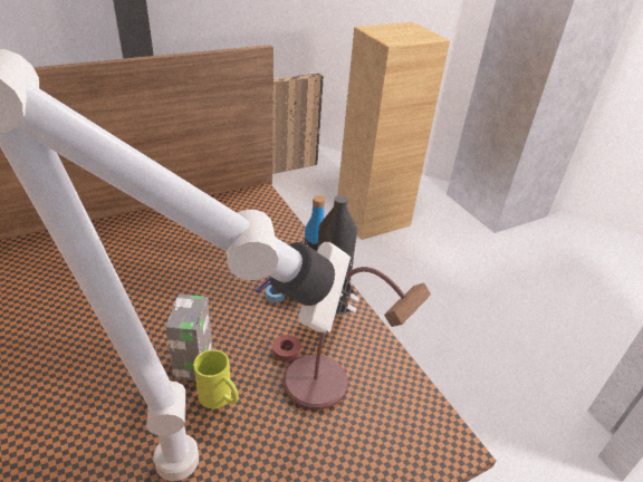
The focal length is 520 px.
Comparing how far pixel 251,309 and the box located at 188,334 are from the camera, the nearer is the box located at 188,334.
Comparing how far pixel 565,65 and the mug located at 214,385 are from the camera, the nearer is the mug located at 214,385.
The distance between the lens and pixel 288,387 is 1.08 m.
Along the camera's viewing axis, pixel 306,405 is 1.06 m out.
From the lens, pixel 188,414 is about 1.04 m away.
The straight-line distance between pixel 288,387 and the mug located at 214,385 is 0.16 m.
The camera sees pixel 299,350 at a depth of 1.17 m.
